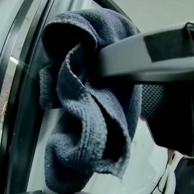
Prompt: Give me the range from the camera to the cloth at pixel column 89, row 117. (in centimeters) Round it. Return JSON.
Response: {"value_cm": 8}

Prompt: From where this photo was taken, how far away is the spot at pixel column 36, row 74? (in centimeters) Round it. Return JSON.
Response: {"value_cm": 9}

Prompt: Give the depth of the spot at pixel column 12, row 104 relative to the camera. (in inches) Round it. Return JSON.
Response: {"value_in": 3}

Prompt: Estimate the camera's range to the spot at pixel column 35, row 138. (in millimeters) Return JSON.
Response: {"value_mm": 87}

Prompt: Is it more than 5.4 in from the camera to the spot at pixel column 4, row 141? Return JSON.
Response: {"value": false}

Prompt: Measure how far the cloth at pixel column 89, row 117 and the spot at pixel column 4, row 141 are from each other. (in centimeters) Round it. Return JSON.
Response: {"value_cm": 8}

